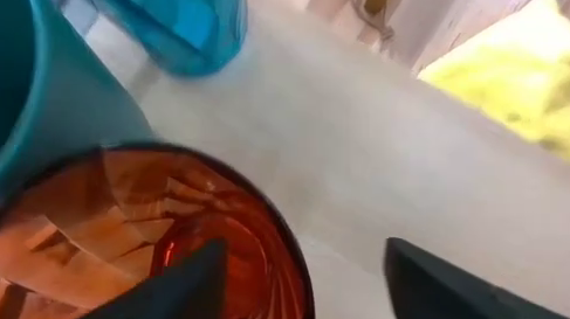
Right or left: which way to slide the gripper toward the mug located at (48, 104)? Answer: left
